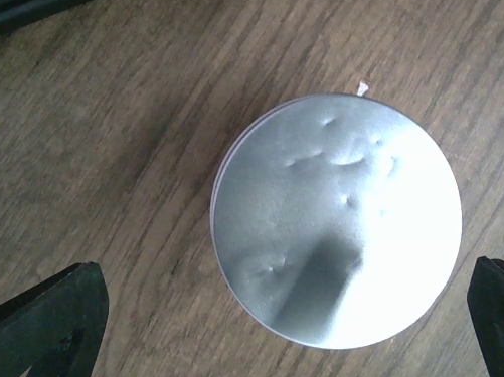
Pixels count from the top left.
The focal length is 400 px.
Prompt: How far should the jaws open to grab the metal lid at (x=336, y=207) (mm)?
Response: The metal lid at (x=336, y=207) is approximately 81 millimeters in width.

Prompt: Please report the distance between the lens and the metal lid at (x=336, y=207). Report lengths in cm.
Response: From the viewpoint of this photo, the metal lid at (x=336, y=207) is 12.6 centimeters away.

